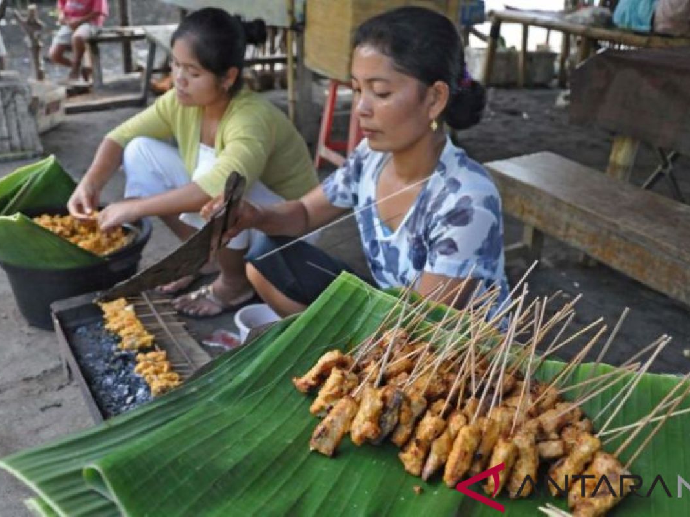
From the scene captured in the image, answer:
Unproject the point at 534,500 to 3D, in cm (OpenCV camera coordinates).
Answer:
(46, 59, 169)

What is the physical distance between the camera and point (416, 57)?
2440 mm

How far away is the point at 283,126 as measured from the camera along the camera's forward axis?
387 centimetres

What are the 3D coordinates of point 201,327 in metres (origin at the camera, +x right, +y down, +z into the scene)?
(-0.81, 0.39, 3.89)

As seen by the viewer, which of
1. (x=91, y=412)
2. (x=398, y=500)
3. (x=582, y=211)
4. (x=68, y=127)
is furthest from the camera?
(x=68, y=127)

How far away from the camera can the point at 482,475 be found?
1.69 meters

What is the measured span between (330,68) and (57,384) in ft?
10.7

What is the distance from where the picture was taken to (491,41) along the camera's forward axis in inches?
372

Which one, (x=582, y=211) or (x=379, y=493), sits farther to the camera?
(x=582, y=211)

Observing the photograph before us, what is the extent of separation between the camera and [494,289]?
2.13 metres

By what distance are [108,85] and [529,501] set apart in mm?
8716

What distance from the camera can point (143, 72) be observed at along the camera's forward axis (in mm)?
8941

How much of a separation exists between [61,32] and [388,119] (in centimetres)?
805

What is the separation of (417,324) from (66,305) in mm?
1804

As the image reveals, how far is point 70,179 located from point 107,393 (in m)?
1.58

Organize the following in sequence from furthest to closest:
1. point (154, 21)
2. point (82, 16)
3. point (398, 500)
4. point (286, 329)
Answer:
point (154, 21) → point (82, 16) → point (286, 329) → point (398, 500)

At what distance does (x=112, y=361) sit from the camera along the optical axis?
301 cm

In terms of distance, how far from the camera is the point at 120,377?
291cm

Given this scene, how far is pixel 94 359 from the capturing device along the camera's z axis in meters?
3.03

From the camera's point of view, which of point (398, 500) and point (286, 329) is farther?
point (286, 329)

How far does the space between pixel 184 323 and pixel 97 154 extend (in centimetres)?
134

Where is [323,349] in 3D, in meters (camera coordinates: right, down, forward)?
(-0.07, 0.28, 2.14)

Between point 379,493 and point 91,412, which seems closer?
point 379,493
